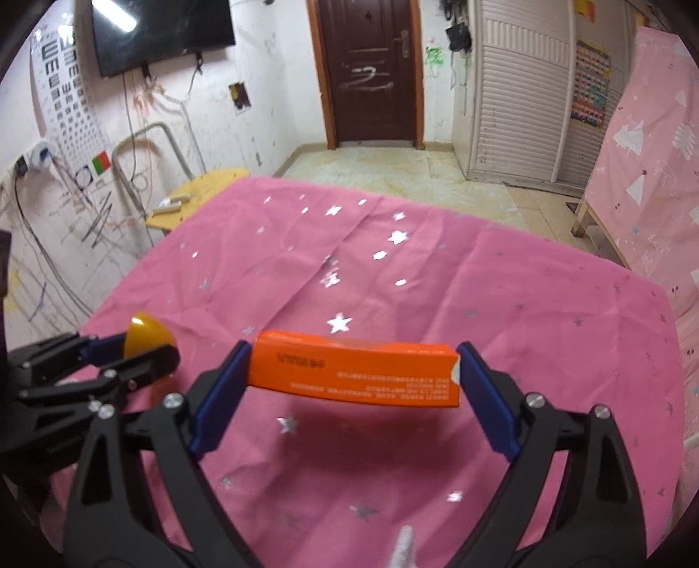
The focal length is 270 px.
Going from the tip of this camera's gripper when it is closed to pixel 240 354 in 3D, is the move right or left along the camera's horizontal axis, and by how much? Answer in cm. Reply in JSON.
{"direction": "left", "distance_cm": 4.5}

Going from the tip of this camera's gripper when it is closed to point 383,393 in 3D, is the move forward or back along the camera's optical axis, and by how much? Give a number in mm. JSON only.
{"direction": "back", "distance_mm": 33}

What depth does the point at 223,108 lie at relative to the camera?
1209 mm

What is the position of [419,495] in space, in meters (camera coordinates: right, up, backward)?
(0.031, -0.107, -0.095)

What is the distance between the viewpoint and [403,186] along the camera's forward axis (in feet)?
5.78

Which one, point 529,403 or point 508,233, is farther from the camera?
point 508,233

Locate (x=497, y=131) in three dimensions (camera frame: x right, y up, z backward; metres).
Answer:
(0.980, 0.984, -1.453)

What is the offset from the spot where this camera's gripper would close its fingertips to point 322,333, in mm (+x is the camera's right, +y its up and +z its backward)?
(-21, 0, -37)

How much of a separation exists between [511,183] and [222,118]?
202.2cm

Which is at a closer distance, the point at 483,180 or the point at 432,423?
the point at 432,423

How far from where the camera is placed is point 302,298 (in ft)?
0.61

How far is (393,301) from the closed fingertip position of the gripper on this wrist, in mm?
59

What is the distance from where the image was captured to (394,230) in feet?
0.76

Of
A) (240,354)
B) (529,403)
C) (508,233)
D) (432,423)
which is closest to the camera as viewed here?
(529,403)

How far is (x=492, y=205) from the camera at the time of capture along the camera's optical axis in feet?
5.06

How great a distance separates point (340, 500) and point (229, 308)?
0.498ft

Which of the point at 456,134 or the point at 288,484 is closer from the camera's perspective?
the point at 288,484

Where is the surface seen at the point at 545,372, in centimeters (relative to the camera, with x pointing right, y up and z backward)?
(11.9, -6.0, -12.9)

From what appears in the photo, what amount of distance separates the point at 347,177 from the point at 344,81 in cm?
95.7

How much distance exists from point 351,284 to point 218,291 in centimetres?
10.9

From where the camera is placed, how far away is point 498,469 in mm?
97

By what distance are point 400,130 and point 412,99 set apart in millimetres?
332

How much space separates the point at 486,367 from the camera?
0.281 feet

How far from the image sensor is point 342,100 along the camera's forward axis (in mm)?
2043

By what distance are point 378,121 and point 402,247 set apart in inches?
93.59

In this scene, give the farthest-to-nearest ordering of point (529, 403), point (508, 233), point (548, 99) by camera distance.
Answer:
point (548, 99)
point (508, 233)
point (529, 403)

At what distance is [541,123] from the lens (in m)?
1.30
